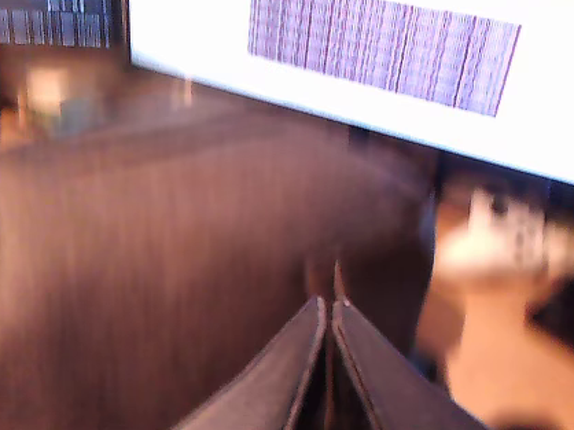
Range to pixel <468, 78> (centimeters)?
Answer: About 56.7 cm.
What's the z-distance of pixel <518, 235> from the camera (centimeters)?
Answer: About 63.9 cm.
Determine the distance from pixel <471, 43> to pixel <518, 235>. (Unit: centimeters)
Answer: About 21.1 cm.
Estimate the depth separation of pixel <58, 2> relative to pixel <452, 62>. (Unit: centimeters)
Answer: About 14.1 cm.
Report the depth value at pixel <477, 197>. (Unit: centimeters)
Answer: About 67.3 cm.
